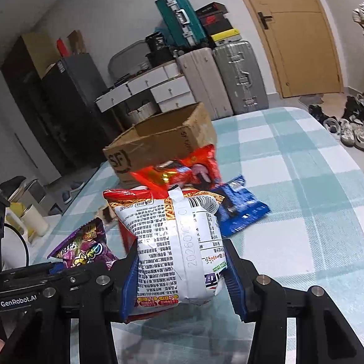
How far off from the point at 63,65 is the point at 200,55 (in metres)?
1.535

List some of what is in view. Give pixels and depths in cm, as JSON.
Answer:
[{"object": "cardboard box", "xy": [161, 144], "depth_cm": 34.6}]

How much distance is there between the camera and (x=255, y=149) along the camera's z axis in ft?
1.296

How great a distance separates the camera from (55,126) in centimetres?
218.9

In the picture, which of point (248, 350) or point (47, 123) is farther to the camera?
point (47, 123)

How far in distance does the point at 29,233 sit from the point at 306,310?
102.2cm

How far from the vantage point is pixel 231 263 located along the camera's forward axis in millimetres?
89

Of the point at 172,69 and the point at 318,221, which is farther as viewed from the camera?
the point at 172,69

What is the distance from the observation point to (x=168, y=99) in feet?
6.413

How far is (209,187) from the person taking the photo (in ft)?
1.036

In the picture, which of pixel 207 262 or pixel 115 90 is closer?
pixel 207 262

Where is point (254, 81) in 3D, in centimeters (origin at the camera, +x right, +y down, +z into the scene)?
(74.8, -105.2, 165.8)

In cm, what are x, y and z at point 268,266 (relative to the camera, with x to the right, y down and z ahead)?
(9.9, 9.5, 18.4)

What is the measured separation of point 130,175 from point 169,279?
35.6cm

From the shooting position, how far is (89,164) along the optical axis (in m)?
2.529

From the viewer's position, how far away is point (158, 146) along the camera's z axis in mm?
351

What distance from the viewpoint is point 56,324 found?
0.140ft

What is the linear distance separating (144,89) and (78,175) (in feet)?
5.221
